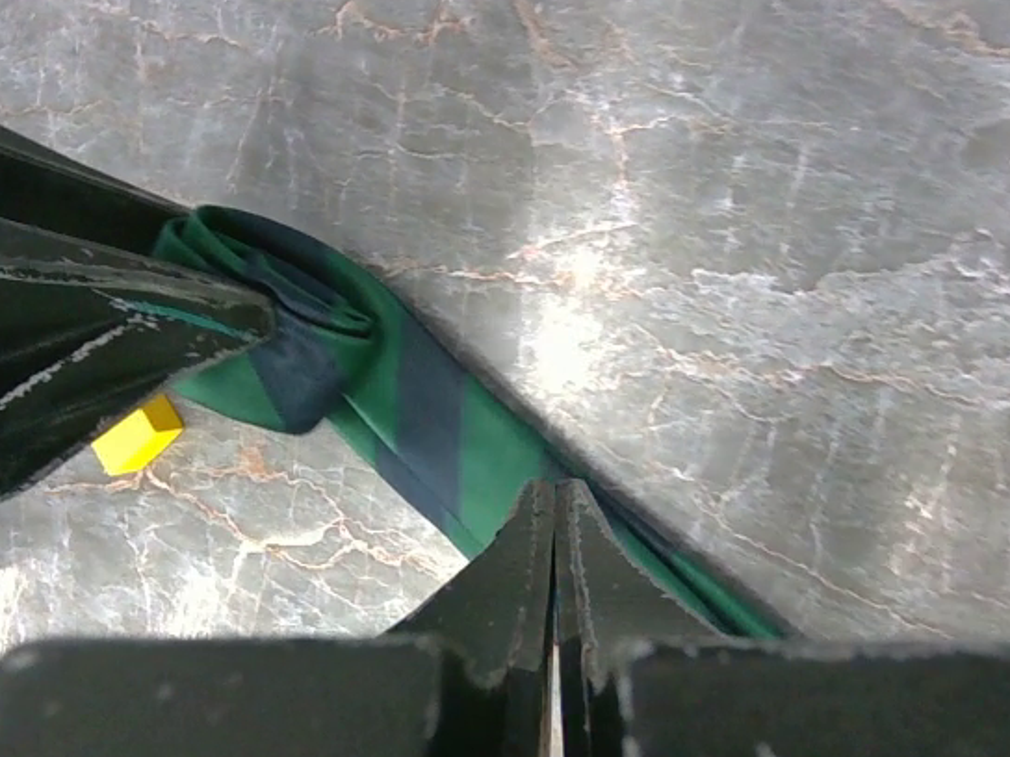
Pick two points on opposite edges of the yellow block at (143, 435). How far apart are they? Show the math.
Actual size ≈ 2.9 cm
Opposite edges: (103, 464), (177, 412)
Apparent size = √((177 − 103)² + (464 − 412)²) = 90 px
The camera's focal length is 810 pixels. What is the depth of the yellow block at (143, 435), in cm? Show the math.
Depth = focal length × actual size / apparent size = 810 × 2.9 / 90 = 26.1 cm
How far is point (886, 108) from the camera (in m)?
0.19
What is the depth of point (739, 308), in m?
0.20
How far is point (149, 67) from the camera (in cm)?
25.5
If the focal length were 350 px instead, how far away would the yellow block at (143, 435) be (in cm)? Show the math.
Depth = focal length × actual size / apparent size = 350 × 2.9 / 90 = 11.3 cm
